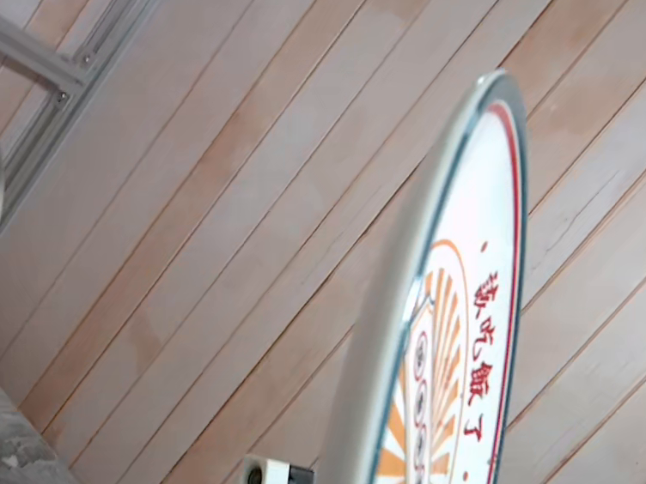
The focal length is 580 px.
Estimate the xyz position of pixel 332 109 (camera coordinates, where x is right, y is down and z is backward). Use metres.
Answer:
(0.009, -0.157, -0.789)

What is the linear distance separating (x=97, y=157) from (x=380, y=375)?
0.87m

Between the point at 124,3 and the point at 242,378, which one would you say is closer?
the point at 242,378

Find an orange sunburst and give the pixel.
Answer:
(434,410)

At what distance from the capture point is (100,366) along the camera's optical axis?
32.42 inches

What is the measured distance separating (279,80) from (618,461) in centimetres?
61.0

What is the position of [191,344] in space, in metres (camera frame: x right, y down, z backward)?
(-0.189, 0.139, -0.796)

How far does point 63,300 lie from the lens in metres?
0.85

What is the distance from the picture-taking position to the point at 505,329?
0.20 metres

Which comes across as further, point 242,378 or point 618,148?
point 242,378

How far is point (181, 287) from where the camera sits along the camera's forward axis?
0.81 metres

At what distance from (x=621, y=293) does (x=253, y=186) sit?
0.47 metres

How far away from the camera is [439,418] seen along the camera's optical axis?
16.0 cm

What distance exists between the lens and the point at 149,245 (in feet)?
2.71

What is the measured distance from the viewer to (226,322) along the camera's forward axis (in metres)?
0.79

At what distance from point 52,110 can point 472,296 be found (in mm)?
834

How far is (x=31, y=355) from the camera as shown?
852mm

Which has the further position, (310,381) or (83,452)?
(83,452)
